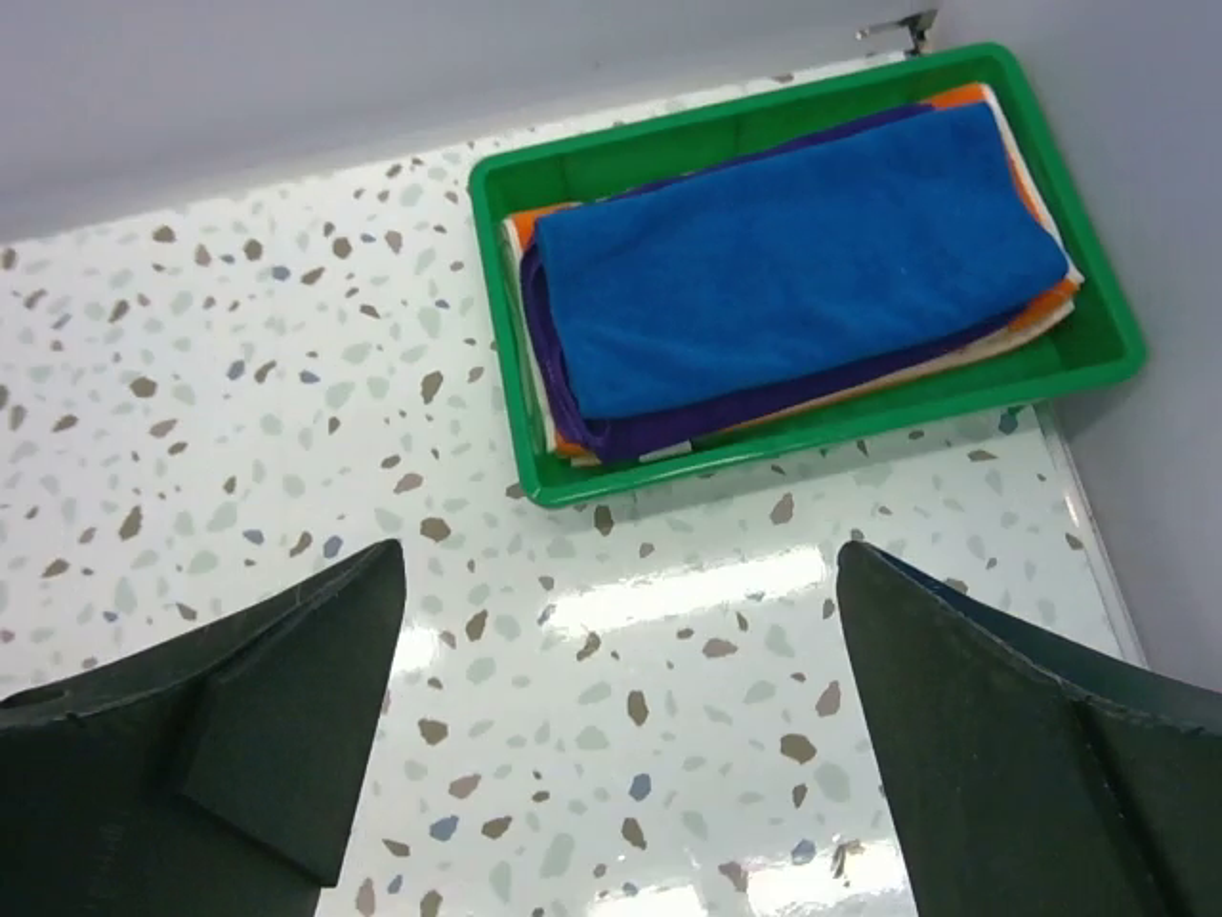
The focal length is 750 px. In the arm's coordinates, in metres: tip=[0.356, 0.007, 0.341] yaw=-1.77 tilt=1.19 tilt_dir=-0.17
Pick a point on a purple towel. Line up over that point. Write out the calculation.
Purple towel: pixel (608, 440)
Where the gripper would land: (672, 661)
Gap right in the picture ≈ -0.033 m
Gap up in the picture ≈ 0.125 m
Picture right, in the arm's axes = (cos(yaw), sin(yaw)) = (cos(-1.77), sin(-1.77)) = (-0.198, -0.980)
Picture up, in the arm's axes = (-sin(yaw), cos(yaw)) = (0.980, -0.198)
Move = gap right × picture right + gap up × picture up = -0.033 × (-0.198, -0.980) + 0.125 × (0.980, -0.198) = (0.129, 0.008) m
Goal = tip + move = (0.356, 0.007) + (0.129, 0.008) = (0.485, 0.015) m
Length of the move = √(0.129² + 0.008²) = 0.129 m
Already lined up (within 0.02 m)? 0.129 ≥ 0.02, so no
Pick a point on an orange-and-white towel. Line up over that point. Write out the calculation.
Orange-and-white towel: pixel (524, 228)
Where the gripper would land: (672, 661)
Gap right in the picture ≈ -0.091 m
Gap up in the picture ≈ 0.278 m
Picture right, in the arm's axes = (cos(yaw), sin(yaw)) = (cos(-1.77), sin(-1.77)) = (-0.198, -0.980)
Picture up, in the arm's axes = (-sin(yaw), cos(yaw)) = (0.980, -0.198)
Move = gap right × picture right + gap up × picture up = -0.091 × (-0.198, -0.980) + 0.278 × (0.980, -0.198) = (0.290, 0.034) m
Goal = tip + move = (0.356, 0.007) + (0.290, 0.034) = (0.646, 0.041) m
Length of the move = √(0.290² + 0.034²) = 0.292 m
Already lined up (within 0.02 m)? 0.292 ≥ 0.02, so no
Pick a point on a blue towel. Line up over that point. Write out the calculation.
Blue towel: pixel (793, 258)
Where the gripper would land: (672, 661)
Gap right in the picture ≈ 0.084 m
Gap up in the picture ≈ 0.242 m
Picture right, in the arm's axes = (cos(yaw), sin(yaw)) = (cos(-1.77), sin(-1.77)) = (-0.198, -0.980)
Picture up, in the arm's axes = (-sin(yaw), cos(yaw)) = (0.980, -0.198)
Move = gap right × picture right + gap up × picture up = 0.084 × (-0.198, -0.980) + 0.242 × (0.980, -0.198) = (0.221, -0.130) m
Goal = tip + move = (0.356, 0.007) + (0.221, -0.130) = (0.577, -0.123) m
Length of the move = √(0.221² + (-0.130)²) = 0.256 m
Already lined up (within 0.02 m)? 0.256 ≥ 0.02, so no
